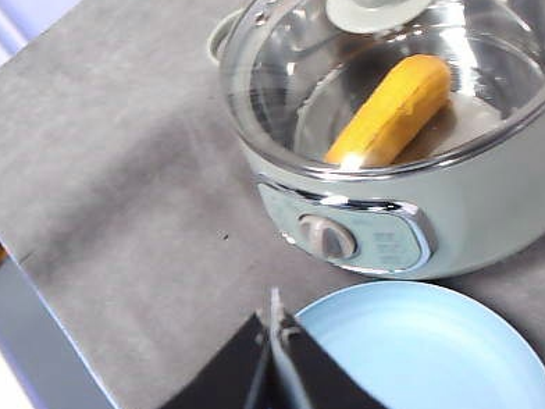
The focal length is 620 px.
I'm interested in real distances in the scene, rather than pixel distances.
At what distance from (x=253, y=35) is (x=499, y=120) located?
0.636ft

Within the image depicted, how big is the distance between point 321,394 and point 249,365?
15 mm

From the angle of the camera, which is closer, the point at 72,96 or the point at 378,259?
the point at 378,259

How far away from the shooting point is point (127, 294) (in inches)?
21.07

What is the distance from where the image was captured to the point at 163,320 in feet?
1.661

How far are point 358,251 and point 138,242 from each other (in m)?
0.242

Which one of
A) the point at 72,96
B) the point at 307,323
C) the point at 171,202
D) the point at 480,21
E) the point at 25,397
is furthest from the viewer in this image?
the point at 72,96

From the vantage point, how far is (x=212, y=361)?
0.340 feet

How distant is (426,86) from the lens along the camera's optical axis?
439mm

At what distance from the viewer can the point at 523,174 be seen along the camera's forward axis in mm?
356

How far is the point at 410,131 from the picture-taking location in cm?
44.9

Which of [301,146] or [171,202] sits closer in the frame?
[301,146]

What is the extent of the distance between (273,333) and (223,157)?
0.483m

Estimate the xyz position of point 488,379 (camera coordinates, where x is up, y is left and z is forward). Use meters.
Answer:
(-0.108, -0.133, 0.388)

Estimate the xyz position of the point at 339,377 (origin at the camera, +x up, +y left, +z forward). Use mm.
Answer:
(-27, -11, 99)

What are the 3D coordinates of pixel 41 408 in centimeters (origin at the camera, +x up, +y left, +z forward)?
(-16.6, 18.9, 51.4)

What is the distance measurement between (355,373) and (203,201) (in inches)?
8.74

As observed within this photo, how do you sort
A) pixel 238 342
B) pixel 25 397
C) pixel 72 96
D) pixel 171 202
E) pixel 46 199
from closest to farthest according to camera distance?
pixel 238 342 → pixel 25 397 → pixel 171 202 → pixel 46 199 → pixel 72 96

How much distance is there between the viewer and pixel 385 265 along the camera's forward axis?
0.401m

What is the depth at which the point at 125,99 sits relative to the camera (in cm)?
69.7

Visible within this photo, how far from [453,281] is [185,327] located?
208mm

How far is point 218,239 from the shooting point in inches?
21.10

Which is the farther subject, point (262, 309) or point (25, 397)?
point (25, 397)
